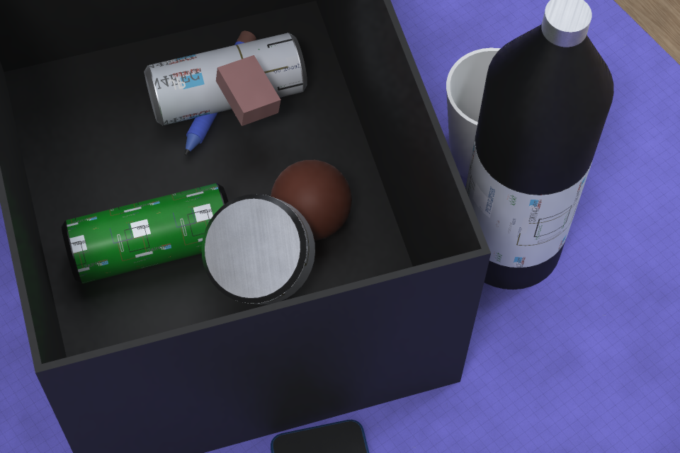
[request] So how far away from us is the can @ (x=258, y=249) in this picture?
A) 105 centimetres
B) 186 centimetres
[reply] A
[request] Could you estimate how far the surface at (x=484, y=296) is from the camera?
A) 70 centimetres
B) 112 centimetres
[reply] B
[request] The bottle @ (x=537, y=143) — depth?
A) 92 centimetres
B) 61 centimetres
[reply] A
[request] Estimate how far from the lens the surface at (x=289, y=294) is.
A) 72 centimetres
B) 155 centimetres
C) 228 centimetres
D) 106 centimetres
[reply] D
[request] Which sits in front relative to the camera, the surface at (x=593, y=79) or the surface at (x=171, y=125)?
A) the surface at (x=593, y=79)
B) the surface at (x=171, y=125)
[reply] A
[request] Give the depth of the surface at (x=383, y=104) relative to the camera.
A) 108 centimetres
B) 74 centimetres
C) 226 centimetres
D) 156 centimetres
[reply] A
